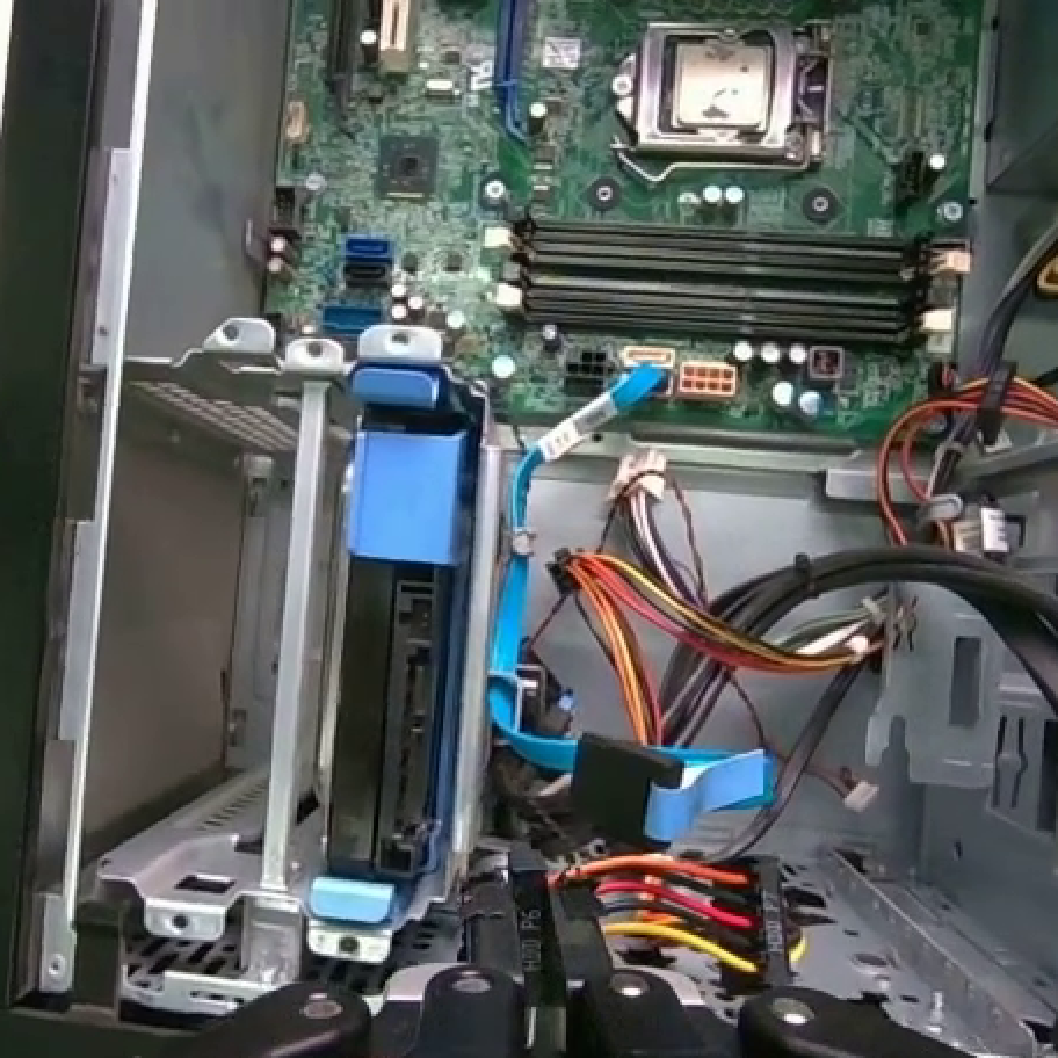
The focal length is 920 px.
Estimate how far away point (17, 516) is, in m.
0.182
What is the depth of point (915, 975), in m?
0.228
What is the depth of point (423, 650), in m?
0.195
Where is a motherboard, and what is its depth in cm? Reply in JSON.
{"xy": [713, 189], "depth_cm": 32.1}
